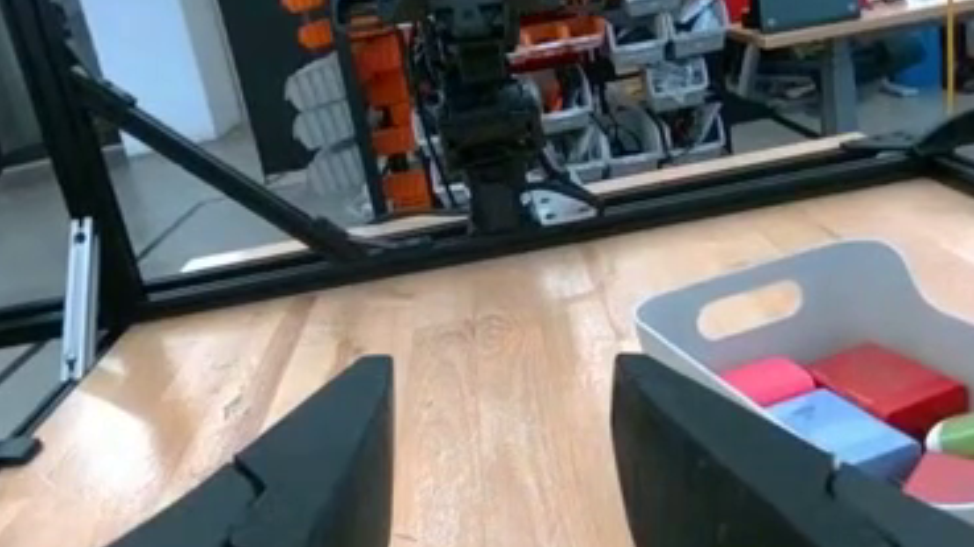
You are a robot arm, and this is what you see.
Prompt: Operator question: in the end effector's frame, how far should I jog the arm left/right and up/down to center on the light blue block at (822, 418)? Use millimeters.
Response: 167 mm right, 147 mm down

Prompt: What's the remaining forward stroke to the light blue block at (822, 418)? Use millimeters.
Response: about 228 mm

